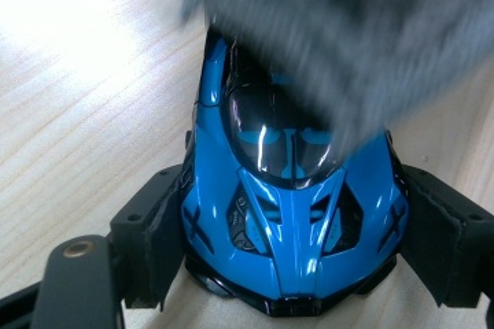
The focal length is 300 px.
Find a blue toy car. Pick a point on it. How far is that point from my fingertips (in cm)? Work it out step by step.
Where the fingertips would meet: pixel (286, 184), depth: about 11.4 cm
Blue toy car: pixel (294, 211), depth: about 7.5 cm
Forward = object depth - fingertip depth = 7.5 - 11.4 = -3.9 cm
Right of the fingertips: about -0.1 cm
Down from the fingertips: about 0.4 cm
Straight-line distance = sqrt(forward^2 + right^2 + down^2) = sqrt((-3.9)^2 + (-0.1)^2 + 0.4^2) = 3.9 cm
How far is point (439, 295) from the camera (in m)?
0.068
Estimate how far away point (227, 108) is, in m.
0.087
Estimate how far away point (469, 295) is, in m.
0.064
